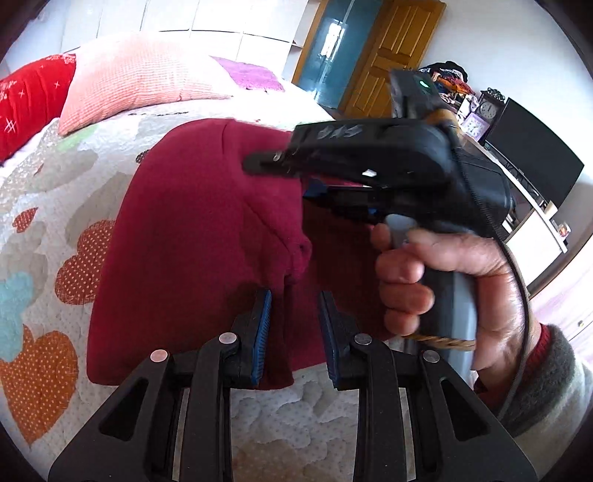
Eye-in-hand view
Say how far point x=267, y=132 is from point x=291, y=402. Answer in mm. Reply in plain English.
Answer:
Point x=291, y=402 lies at a distance from point x=267, y=132 of about 215 mm.
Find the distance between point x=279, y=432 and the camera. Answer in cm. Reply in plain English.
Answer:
Point x=279, y=432 lies at roughly 10.7 cm from the camera.
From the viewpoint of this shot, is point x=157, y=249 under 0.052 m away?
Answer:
No.
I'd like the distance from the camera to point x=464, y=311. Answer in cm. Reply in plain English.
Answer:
Along the camera's viewing axis, point x=464, y=311 is 9.6 cm out.
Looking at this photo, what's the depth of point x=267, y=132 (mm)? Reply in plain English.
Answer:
The depth of point x=267, y=132 is 191 mm.
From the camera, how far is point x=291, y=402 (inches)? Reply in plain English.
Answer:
Relative to the camera, point x=291, y=402 sits at a depth of 4.9 in.
